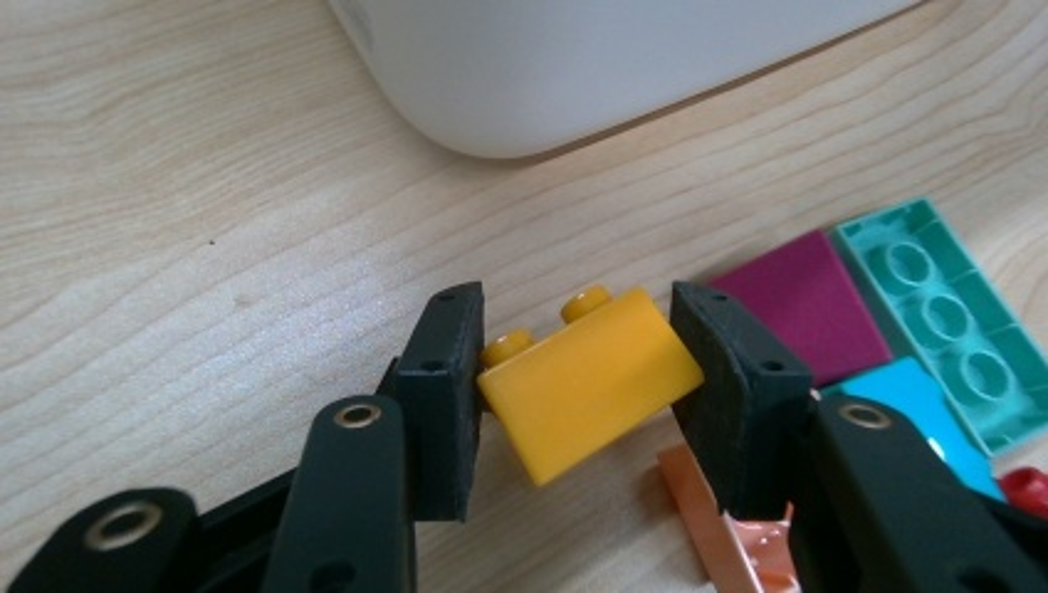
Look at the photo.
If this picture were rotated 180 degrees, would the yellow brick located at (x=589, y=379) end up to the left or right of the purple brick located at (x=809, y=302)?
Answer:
Right.
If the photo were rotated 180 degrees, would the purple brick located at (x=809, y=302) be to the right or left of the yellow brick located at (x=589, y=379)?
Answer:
Left.
